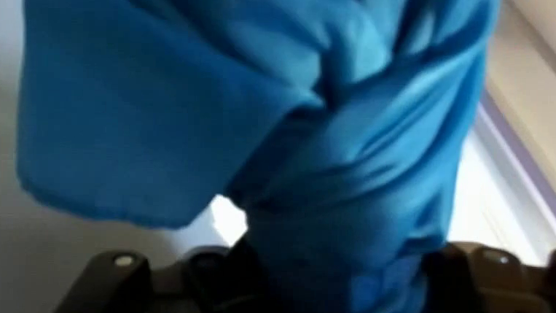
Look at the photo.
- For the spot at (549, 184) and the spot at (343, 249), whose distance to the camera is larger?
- The spot at (549, 184).
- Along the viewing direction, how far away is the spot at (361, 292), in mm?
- ~116 mm.
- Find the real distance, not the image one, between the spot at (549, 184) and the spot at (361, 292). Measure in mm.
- ~1232 mm.
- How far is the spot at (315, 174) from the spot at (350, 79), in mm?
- ~20 mm.
